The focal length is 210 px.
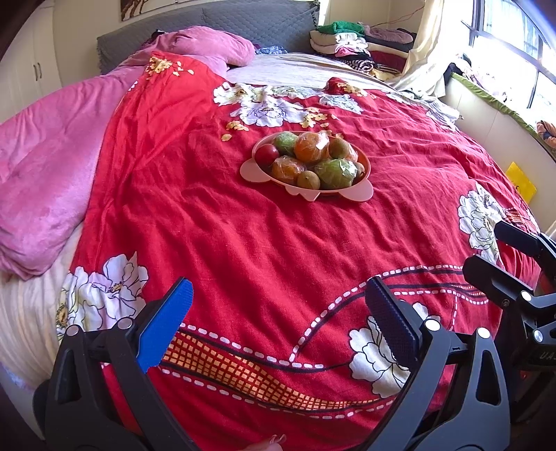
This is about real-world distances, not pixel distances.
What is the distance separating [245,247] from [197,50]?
2.828 ft

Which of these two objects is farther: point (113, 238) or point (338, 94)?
point (338, 94)

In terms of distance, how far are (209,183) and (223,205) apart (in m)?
0.05

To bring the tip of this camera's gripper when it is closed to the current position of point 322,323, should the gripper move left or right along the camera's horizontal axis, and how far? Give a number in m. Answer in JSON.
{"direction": "right", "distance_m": 0.035}

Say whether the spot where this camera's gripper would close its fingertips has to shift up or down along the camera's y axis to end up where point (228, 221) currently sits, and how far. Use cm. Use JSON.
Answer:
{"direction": "up", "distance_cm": 3.5}

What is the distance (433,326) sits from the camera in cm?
6.1

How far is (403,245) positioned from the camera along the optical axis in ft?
0.65

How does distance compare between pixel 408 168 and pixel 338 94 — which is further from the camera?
pixel 338 94

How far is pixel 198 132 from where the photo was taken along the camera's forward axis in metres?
0.33

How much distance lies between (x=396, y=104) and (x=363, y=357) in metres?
0.67

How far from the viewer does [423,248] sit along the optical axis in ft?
0.63

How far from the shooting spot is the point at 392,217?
0.715ft

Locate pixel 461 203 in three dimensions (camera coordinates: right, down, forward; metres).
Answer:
(0.264, -0.027, 0.224)

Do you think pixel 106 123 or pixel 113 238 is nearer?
pixel 113 238

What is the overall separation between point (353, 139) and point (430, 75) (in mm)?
1656

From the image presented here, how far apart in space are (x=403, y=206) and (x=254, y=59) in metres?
1.40

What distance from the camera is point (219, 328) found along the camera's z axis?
0.14m

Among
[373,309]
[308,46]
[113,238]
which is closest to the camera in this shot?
[373,309]

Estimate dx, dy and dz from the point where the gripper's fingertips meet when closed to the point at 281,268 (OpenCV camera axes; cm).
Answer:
(0.3, 0.6, 5.1)

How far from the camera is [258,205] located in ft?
0.75

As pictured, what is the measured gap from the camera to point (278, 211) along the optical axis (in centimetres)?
22.5

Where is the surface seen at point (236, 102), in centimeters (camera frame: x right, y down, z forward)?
(-9.2, -26.6, 41.9)

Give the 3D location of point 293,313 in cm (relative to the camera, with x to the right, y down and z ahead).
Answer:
(1.2, 7.0, 15.4)

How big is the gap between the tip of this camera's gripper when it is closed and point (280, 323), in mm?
44

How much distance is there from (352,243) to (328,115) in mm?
273

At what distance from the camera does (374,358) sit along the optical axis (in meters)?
0.13

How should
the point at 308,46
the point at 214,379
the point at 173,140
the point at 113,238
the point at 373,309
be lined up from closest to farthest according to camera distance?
the point at 373,309
the point at 214,379
the point at 113,238
the point at 173,140
the point at 308,46
